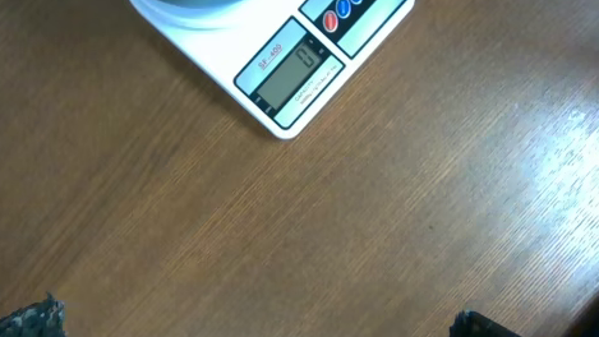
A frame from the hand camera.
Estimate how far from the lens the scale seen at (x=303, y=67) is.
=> approx. 31.4 centimeters
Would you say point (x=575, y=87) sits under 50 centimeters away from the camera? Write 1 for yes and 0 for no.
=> 1
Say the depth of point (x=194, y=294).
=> approx. 31.2 centimeters
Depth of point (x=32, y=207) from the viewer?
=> approx. 31.2 centimeters
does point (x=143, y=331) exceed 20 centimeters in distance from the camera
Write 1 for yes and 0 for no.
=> 1
